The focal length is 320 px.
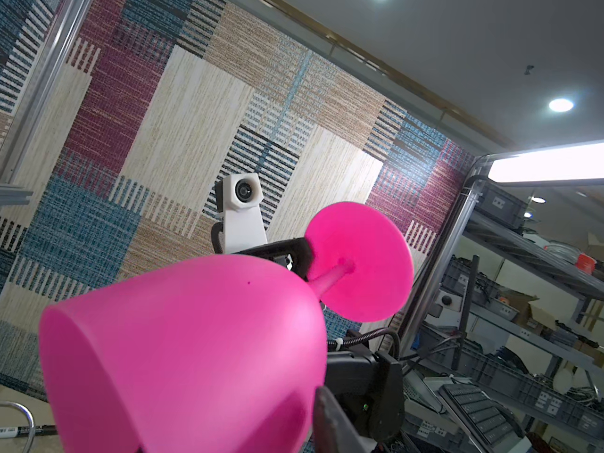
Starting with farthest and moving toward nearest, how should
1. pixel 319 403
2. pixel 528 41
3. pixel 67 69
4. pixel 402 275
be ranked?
1. pixel 528 41
2. pixel 67 69
3. pixel 402 275
4. pixel 319 403

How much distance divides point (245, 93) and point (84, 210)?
1.461 feet

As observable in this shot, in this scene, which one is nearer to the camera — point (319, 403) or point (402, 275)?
point (319, 403)

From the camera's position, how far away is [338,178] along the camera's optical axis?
0.808m

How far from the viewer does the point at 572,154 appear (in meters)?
0.695

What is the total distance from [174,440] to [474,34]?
254.0cm

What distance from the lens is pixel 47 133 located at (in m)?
0.617

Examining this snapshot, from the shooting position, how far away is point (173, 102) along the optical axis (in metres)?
0.681

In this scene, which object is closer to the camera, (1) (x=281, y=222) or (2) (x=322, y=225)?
(2) (x=322, y=225)

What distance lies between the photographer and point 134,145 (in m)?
0.667

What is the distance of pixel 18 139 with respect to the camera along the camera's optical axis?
585mm

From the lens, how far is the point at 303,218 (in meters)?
0.793

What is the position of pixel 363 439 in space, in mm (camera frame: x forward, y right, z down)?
(482, 84, 287)

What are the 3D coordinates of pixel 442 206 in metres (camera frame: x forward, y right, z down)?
(0.914, 0.363, -0.051)

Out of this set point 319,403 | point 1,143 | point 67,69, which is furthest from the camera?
point 67,69

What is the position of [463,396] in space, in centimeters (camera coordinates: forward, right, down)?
(84.8, 38.0, 38.5)

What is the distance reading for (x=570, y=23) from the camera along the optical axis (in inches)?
71.70

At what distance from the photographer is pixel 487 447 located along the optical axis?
2.366 feet

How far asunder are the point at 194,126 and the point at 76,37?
0.307 meters

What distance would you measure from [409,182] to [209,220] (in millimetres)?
518

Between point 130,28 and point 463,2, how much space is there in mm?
1940

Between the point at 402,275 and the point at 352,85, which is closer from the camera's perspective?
the point at 402,275

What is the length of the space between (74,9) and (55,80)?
0.476ft
